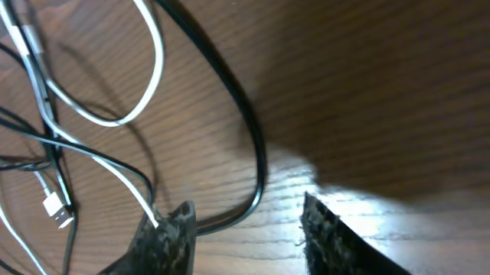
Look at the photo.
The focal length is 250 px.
How distant is the plug from the gripper fingertips? Report lengths in centimetres.
18.3
